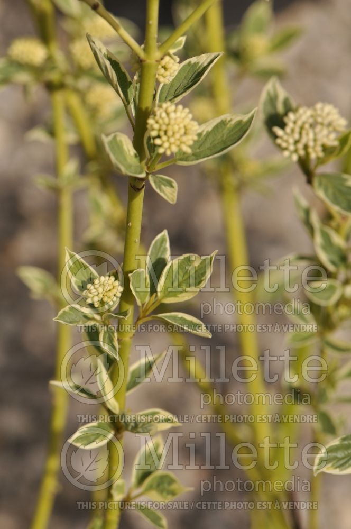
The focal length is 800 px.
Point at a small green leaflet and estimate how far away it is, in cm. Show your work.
Location: (217, 137)
Edges: (176, 163), (255, 112)
Span in the image = √((255 - 176)² + (163 - 112)²) = 94 px
Real span ≈ 3.6 cm
Distance from the camera = focal length · real span / span in the image = 800 · 3.6 / 94 = 30.6 cm
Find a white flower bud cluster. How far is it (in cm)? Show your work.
Location: (310, 131)
Edges: (279, 146), (340, 116)
Span in the image = √((340 - 279)² + (146 - 116)²) = 68 px
Real span ≈ 3.1 cm
Distance from the camera = focal length · real span / span in the image = 800 · 3.1 / 68 = 36.5 cm
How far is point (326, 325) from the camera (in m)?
0.436
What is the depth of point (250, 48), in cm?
53.1
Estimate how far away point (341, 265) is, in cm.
41.2
